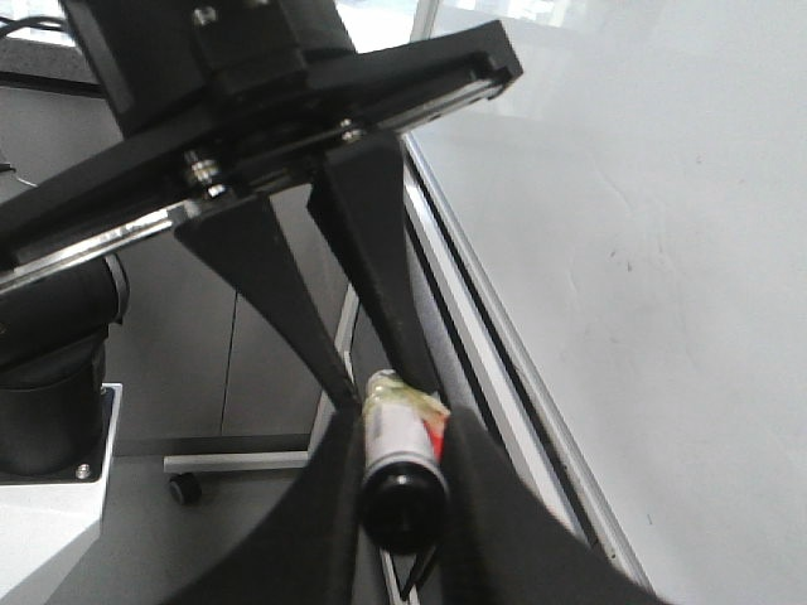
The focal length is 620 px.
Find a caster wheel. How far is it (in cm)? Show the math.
Pixel: (183, 485)
Edges: (181, 473), (188, 504)
Apparent span = sqrt((188 - 181)^2 + (504 - 473)^2) = 32 px
True span: about 6.1 cm
Distance from the camera = focal length * true span / apparent span = 620 * 6.1 / 32 = 118.2 cm
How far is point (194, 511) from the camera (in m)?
1.222
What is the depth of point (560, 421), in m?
0.425
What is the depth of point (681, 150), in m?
0.330
